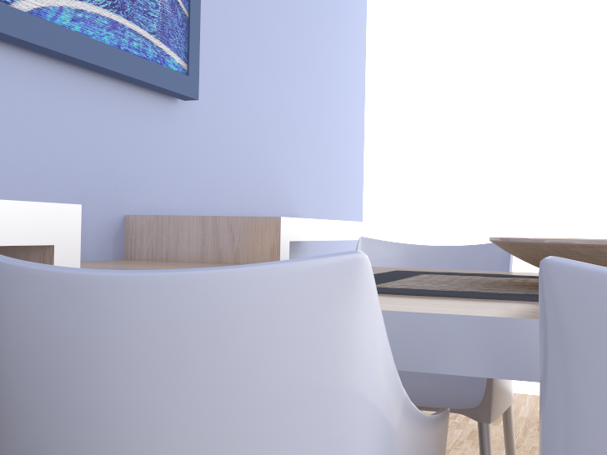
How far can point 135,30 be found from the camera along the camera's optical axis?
193cm

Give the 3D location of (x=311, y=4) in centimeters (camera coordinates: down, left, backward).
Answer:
(-99, -4, -328)

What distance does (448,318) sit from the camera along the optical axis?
815 millimetres

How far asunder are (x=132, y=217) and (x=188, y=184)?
13.5 inches

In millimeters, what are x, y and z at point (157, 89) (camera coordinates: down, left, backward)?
(-387, 409, -2081)

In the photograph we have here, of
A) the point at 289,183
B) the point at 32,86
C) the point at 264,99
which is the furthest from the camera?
the point at 289,183

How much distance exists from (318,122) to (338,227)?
1231mm

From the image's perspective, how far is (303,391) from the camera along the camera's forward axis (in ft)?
2.01

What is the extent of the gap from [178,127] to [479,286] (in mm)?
1307

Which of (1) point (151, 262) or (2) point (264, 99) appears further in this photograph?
(2) point (264, 99)

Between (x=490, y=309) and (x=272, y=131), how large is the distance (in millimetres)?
2123

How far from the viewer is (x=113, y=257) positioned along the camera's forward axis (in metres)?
1.98

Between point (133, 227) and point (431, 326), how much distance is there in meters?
1.34

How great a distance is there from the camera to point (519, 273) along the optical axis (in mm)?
1679

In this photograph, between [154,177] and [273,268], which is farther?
[154,177]

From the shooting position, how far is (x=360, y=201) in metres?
4.01

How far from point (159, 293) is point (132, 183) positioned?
1.49m

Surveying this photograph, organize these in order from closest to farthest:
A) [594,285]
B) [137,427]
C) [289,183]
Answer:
[594,285]
[137,427]
[289,183]

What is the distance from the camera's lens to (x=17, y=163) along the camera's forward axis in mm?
1652

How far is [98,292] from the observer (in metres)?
0.63

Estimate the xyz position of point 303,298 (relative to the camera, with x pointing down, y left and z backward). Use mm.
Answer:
(58, 0, -601)

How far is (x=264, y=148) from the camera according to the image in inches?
112
